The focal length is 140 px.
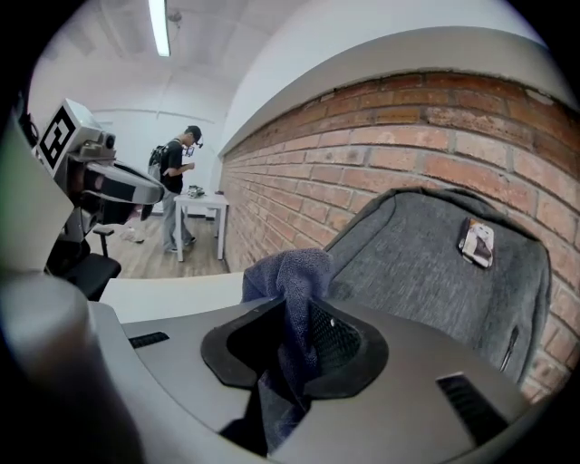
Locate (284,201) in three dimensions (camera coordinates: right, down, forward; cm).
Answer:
(-4.9, -12.1, 55.8)

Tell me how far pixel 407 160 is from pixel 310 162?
0.302m

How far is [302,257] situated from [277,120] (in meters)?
0.850

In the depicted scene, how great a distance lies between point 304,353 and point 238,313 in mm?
69

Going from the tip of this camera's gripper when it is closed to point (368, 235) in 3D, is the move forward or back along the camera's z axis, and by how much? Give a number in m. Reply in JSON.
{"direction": "forward", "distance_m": 0.044}

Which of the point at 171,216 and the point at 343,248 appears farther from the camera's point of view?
the point at 171,216

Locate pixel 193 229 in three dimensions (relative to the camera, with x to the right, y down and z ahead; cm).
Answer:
(-194.9, -2.0, 225.8)

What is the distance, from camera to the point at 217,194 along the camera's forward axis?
1.888 meters

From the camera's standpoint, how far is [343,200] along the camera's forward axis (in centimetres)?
33.9

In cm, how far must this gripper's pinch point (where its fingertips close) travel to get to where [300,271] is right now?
2.3

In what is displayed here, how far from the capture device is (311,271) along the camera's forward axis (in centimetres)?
11.0

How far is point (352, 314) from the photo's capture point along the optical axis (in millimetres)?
74

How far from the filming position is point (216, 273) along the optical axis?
1.441 meters

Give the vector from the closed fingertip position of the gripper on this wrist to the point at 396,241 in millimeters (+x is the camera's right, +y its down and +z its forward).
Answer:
(110, -42, 16)

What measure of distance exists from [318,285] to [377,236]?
89 millimetres

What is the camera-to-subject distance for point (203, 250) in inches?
69.58

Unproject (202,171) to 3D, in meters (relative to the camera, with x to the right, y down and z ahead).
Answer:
(-1.998, -1.265, 2.473)

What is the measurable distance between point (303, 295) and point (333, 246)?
3.47 inches

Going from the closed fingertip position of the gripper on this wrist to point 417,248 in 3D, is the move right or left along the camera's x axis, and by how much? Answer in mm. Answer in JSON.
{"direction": "right", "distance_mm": 124}

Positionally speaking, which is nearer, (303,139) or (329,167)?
(329,167)

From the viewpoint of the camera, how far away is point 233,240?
125.6cm

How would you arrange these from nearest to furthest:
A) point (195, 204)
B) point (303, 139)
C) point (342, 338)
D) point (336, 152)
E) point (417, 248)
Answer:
point (342, 338), point (417, 248), point (336, 152), point (303, 139), point (195, 204)

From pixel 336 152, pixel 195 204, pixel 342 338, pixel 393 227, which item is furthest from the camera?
pixel 195 204

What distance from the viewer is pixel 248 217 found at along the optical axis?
90.0 cm

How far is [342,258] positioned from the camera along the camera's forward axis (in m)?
0.146

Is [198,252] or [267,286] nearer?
[267,286]

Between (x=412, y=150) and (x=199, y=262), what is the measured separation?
204.3 centimetres
